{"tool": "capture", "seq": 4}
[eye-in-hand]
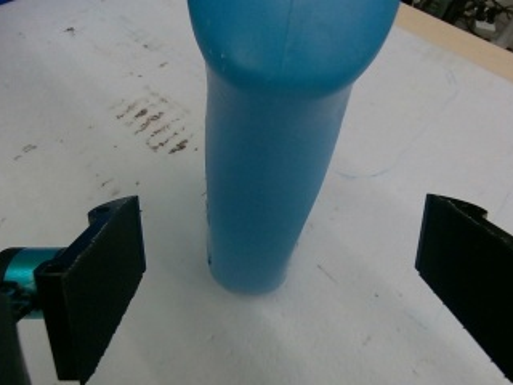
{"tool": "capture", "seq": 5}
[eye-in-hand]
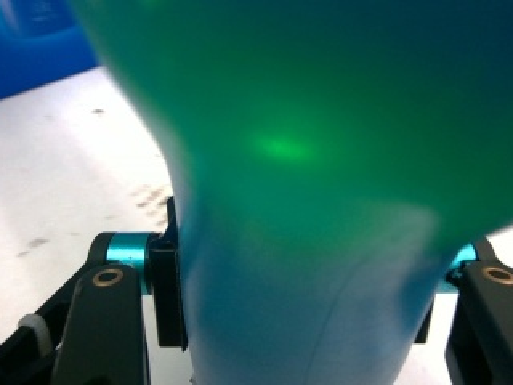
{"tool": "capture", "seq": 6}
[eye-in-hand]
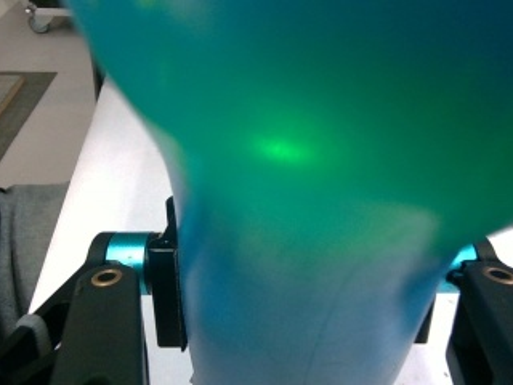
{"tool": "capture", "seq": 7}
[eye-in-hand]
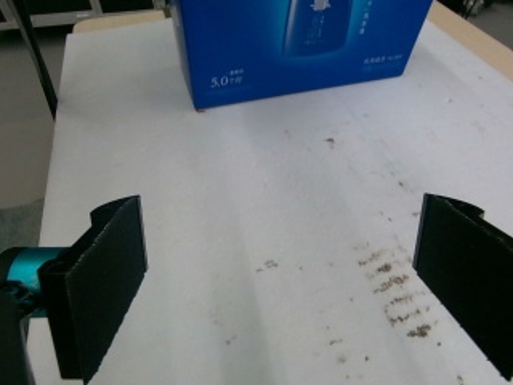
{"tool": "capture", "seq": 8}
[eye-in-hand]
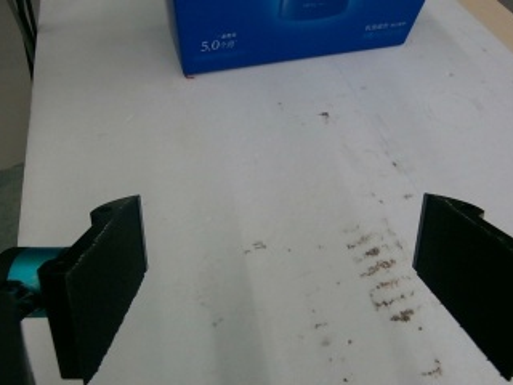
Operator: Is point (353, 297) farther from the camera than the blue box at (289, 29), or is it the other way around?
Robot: The blue box at (289, 29), it's more distant.
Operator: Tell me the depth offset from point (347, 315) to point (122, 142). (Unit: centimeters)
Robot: The gap is 7 cm.
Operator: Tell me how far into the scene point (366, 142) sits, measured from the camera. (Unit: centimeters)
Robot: It's about 31 cm away.
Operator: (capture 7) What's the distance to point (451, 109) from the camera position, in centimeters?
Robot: It's about 37 cm away.
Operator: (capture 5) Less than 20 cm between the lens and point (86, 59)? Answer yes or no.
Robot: no
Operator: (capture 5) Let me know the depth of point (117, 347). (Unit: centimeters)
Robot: 5 cm, roughly.
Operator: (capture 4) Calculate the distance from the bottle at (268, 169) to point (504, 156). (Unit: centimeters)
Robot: I'd say 24 cm.
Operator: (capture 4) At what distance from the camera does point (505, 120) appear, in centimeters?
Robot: About 29 cm from the camera.
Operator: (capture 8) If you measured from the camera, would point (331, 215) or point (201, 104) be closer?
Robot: Looks like point (331, 215).
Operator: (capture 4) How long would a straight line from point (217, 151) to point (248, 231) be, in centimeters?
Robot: Roughly 4 cm.
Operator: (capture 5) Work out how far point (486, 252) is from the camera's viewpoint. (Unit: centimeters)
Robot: Roughly 8 cm.
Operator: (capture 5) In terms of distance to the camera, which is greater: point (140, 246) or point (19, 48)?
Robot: Looks like point (19, 48).
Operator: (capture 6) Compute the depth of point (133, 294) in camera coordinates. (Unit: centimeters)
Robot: Depth: 6 cm.
